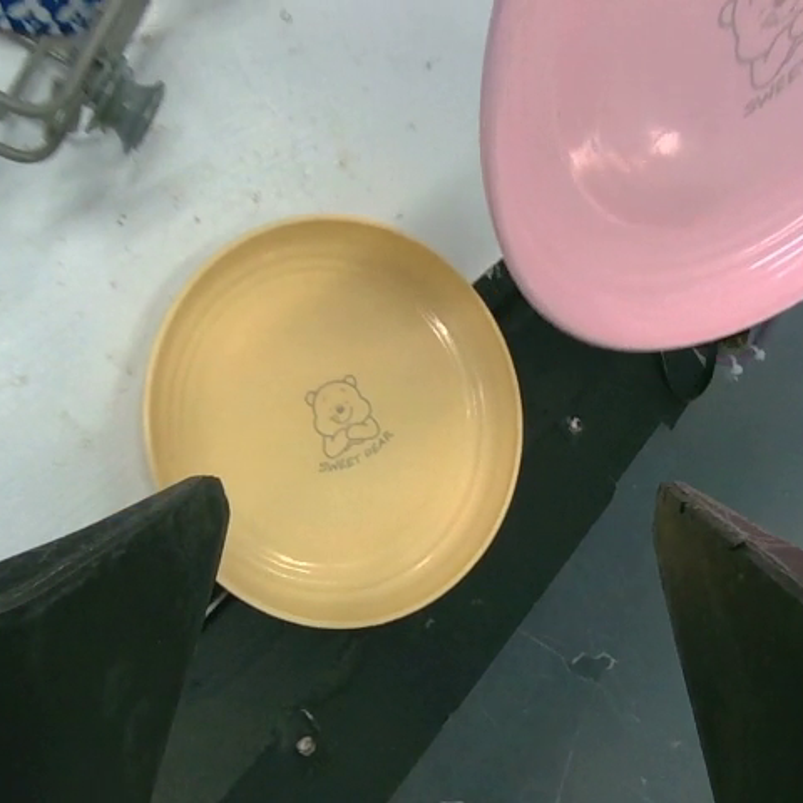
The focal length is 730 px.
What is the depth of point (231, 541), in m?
0.333
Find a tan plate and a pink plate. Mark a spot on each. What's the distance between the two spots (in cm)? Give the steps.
Tan plate: at (335, 393), depth ≈ 37.2 cm
Pink plate: at (725, 138), depth ≈ 21.5 cm
Gap in the image plane ≈ 16.1 cm
Depth gap = 37.2 - 21.5 = 15.7 cm
Total distance = sqrt(gap in the image plane^2 + depth gap^2) = sqrt(16.1^2 + 15.7^2) = 22.5 cm
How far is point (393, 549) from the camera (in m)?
0.379
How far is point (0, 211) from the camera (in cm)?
30.2
